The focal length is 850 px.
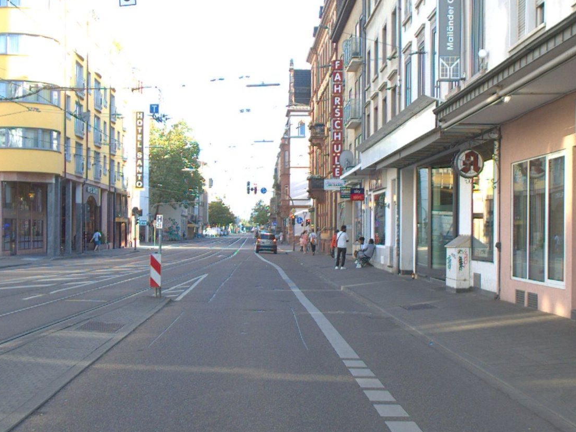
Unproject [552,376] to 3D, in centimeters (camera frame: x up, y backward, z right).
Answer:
(-165, -918, 285)

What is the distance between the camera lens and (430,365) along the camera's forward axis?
33.2ft

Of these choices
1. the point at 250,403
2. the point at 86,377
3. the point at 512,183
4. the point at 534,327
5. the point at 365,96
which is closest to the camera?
the point at 250,403

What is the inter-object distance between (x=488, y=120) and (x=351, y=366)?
9.37 m

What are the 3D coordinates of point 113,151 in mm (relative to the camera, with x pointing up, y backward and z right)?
(5367, -74128, -15294)

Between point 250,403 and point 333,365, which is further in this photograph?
point 333,365

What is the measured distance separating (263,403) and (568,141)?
861 centimetres

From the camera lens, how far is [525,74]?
40.8ft

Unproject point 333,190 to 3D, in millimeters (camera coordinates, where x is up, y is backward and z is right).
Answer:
(1489, -52732, 2783)

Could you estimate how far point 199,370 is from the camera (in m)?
9.48

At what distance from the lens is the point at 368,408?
24.7 feet

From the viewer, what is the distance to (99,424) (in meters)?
6.81

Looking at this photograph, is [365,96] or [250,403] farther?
[365,96]

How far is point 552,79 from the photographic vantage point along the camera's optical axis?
12.9 m

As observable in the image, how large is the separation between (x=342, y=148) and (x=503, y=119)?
31.3 metres

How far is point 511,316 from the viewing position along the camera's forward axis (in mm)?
14626

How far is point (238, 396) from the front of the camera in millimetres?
7960

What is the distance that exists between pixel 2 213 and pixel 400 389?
156ft

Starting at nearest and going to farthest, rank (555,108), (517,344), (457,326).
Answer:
(517,344) < (457,326) < (555,108)

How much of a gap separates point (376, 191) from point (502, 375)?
90.0ft

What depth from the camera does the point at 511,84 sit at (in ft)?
41.5

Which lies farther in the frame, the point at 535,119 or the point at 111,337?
the point at 535,119

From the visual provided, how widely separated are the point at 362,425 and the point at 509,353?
4.68 meters
